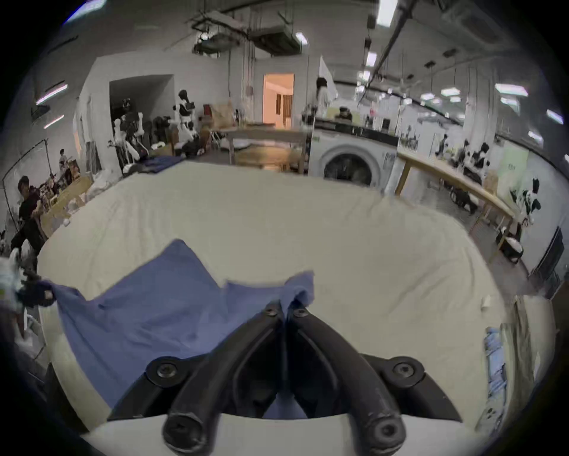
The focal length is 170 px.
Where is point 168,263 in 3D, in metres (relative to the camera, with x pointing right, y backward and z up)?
(-0.245, -0.297, -0.073)

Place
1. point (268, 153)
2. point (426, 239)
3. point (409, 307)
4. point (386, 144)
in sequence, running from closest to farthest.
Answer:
point (409, 307), point (426, 239), point (386, 144), point (268, 153)

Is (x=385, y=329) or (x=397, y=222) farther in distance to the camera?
(x=397, y=222)

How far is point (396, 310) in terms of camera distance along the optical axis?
9.98 inches

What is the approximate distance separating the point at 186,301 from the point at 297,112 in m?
6.213

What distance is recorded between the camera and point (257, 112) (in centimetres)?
513.8

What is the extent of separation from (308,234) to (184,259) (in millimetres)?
295

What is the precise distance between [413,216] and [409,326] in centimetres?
46.5

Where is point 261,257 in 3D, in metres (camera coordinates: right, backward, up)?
(-0.050, -0.355, -0.062)

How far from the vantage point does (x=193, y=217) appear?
45.3 cm

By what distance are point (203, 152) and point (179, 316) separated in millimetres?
3881

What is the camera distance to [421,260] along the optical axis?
353mm

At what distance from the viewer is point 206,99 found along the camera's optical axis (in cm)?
384.6

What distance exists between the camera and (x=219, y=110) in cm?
113.7

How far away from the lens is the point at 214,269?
318 millimetres

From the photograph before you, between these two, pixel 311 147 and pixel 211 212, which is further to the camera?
pixel 311 147

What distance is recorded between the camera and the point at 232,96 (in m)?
4.389

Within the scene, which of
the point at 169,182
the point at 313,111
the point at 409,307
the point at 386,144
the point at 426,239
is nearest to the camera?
the point at 409,307

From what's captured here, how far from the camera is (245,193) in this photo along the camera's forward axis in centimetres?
58.8

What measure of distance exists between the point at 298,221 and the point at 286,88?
253.64 inches

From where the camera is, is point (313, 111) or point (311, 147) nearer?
point (311, 147)

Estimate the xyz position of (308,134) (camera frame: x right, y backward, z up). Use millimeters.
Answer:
(174, -1072, 661)

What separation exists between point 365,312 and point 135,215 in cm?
72.0
